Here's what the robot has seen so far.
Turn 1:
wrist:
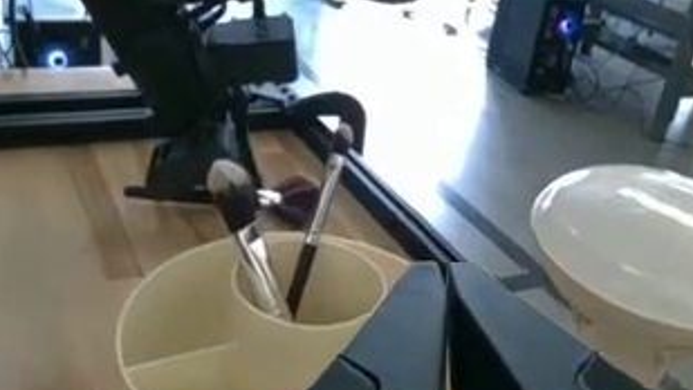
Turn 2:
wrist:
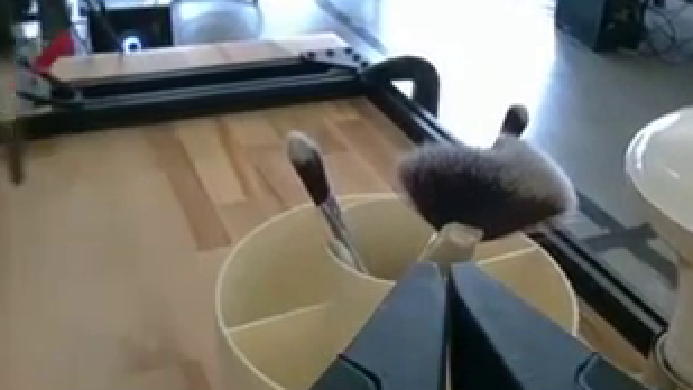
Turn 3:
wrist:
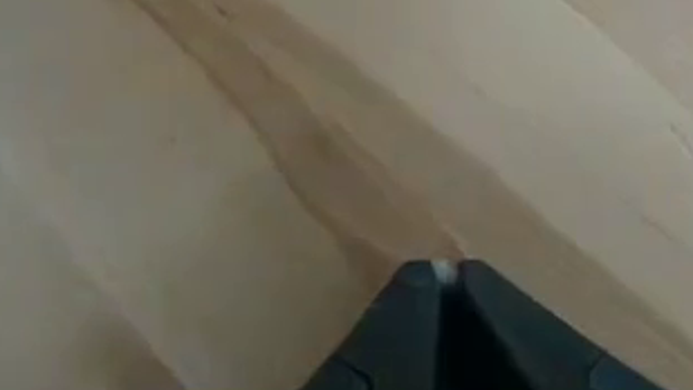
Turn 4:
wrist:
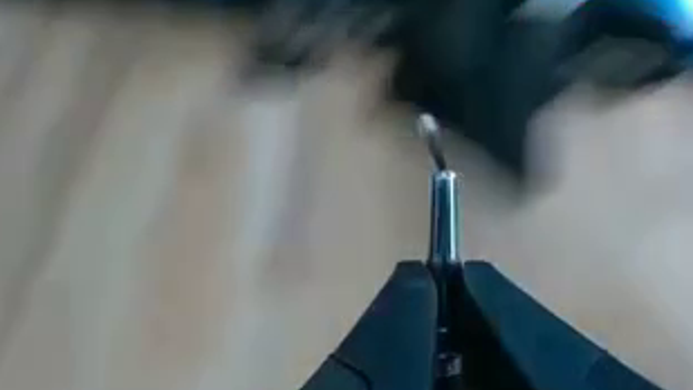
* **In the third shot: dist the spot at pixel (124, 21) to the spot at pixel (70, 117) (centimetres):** 1.7
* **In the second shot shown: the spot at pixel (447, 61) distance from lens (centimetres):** 300.7
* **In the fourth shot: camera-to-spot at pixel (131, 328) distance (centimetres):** 32.5
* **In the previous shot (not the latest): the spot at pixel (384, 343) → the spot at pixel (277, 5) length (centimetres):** 6.2
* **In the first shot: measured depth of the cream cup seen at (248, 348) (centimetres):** 27.6
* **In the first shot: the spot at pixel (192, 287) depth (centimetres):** 33.6
